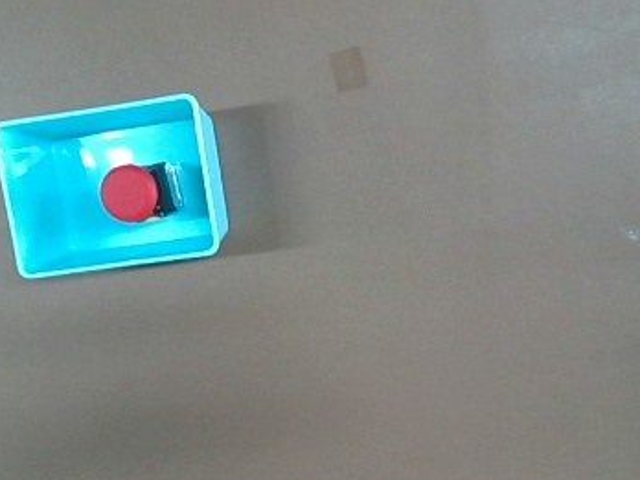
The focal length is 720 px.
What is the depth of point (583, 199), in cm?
53.6
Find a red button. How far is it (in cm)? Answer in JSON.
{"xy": [129, 197], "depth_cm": 48.9}
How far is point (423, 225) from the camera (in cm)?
54.7
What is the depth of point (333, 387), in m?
0.570
